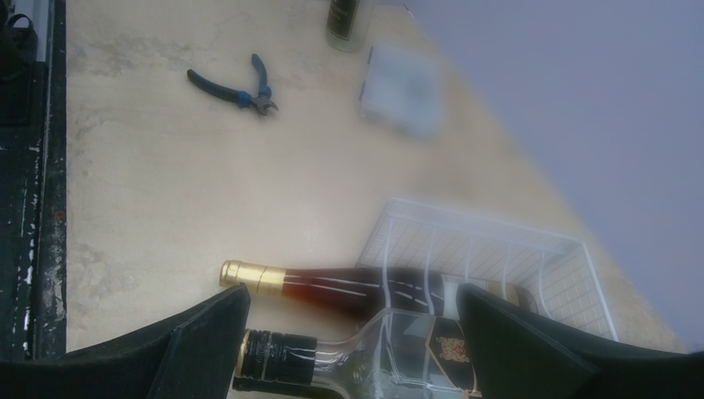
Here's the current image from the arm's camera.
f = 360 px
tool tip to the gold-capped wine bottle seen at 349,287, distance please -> About 217 millimetres.
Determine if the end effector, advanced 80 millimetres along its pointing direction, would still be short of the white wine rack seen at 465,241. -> Yes.
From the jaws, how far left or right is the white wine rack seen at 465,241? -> Right: 114 millimetres.
